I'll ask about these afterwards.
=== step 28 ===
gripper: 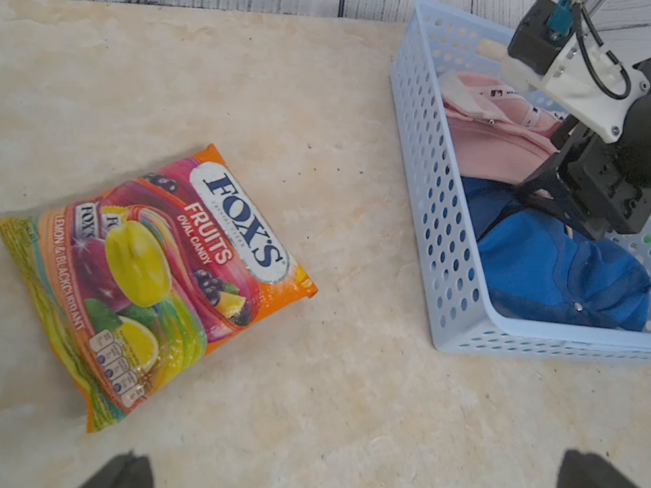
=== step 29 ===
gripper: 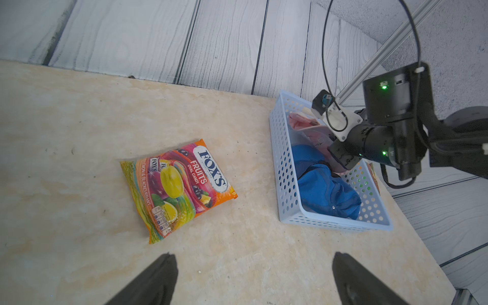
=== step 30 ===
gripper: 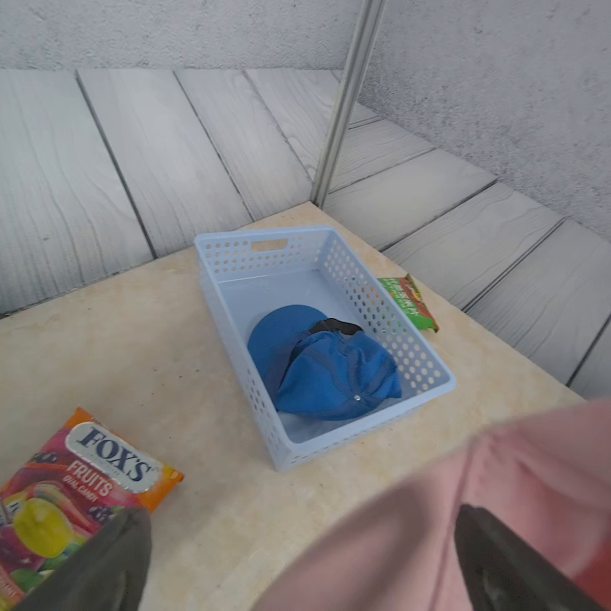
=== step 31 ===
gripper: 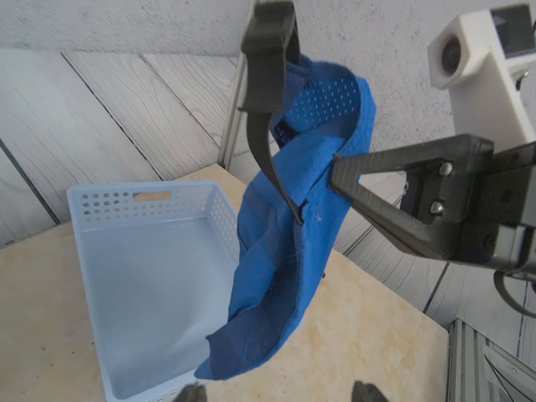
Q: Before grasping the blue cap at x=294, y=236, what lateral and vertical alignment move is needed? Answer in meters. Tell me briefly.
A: Roughly 0.013 metres right and 0.015 metres up.
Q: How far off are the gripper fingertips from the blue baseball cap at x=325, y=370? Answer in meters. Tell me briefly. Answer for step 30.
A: 0.323 metres from the fingertips.
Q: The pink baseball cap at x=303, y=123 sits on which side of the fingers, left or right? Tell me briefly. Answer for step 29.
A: The pink baseball cap at x=303, y=123? right.
